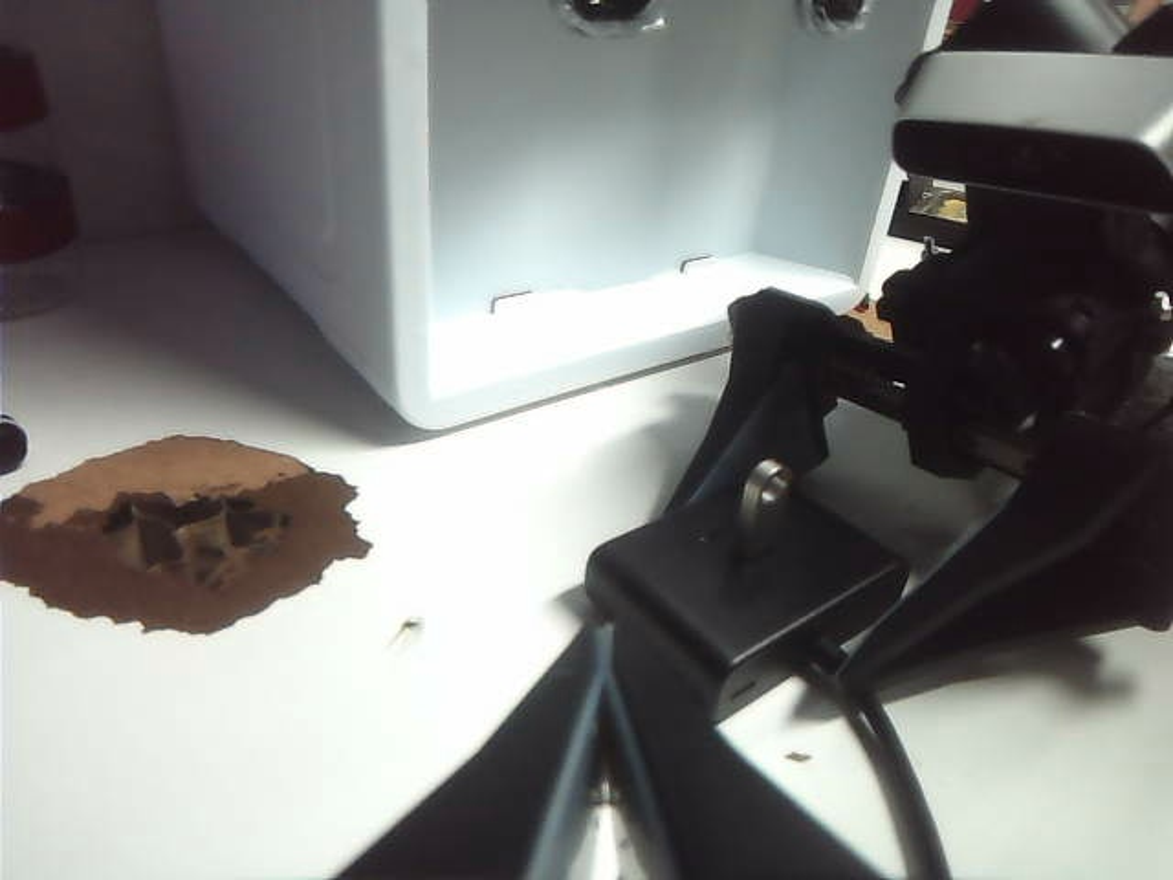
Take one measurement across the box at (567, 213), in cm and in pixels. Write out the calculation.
Real size ≈ 30.6 cm
Edges: (206, 213), (877, 213)
Apparent size = 877 - 206 = 671 px
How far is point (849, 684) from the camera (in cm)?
20.3
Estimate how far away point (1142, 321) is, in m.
0.212
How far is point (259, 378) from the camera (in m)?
0.312
